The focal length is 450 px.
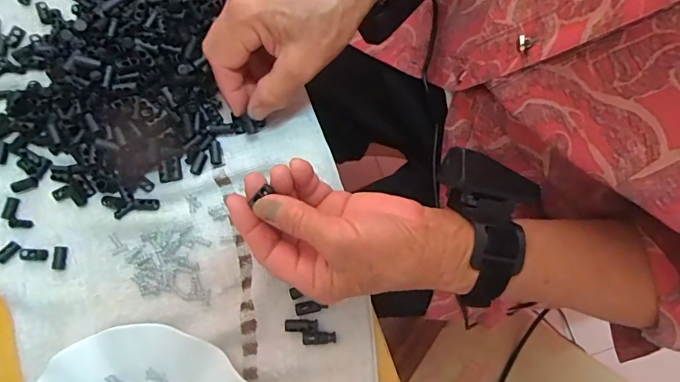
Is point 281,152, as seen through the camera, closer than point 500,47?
No

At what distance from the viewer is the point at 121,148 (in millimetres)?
349

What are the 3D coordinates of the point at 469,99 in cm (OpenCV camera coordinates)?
(10.0, -7.1, 35.2)

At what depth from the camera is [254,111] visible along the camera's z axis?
343 mm

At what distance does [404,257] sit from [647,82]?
0.509 ft

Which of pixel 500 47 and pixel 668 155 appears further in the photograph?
pixel 500 47

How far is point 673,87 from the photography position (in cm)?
21.7

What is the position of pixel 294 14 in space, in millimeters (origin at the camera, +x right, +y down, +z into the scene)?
(-30, -115, 297)

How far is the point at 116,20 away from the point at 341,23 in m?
0.180

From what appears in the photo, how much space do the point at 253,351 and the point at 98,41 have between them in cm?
26.3

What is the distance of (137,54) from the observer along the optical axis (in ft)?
1.148

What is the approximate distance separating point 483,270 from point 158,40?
0.973 ft

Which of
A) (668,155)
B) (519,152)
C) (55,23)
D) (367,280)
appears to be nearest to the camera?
(668,155)

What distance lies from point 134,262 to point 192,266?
4.6cm

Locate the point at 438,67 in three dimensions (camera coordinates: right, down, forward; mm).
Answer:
(84, -106, 390)

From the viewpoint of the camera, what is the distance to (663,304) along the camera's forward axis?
28.6 cm

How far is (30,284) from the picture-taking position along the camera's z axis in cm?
35.2

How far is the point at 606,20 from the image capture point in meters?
0.223

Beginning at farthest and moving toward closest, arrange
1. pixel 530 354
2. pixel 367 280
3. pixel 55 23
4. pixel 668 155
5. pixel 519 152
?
pixel 530 354 > pixel 55 23 > pixel 519 152 > pixel 367 280 > pixel 668 155

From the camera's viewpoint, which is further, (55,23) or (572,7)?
(55,23)

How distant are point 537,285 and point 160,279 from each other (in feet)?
0.900

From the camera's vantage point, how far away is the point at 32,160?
1.221 feet

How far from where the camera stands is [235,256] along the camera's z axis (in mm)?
356
